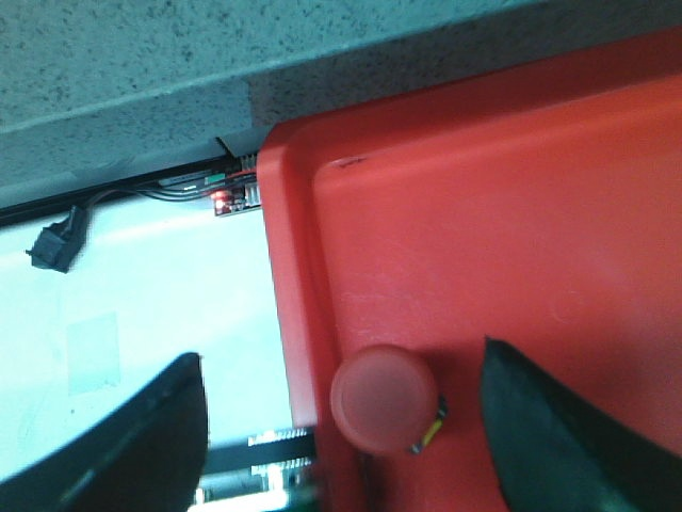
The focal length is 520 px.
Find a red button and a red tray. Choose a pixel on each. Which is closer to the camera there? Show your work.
Red button: at (383, 398), depth ~ 18.2 cm
Red tray: at (533, 213), depth ~ 27.1 cm
Comparison: 18.2 < 27.1
Answer: red button
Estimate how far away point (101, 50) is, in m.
0.229
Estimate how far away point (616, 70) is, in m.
0.262
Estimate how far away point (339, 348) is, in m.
0.264
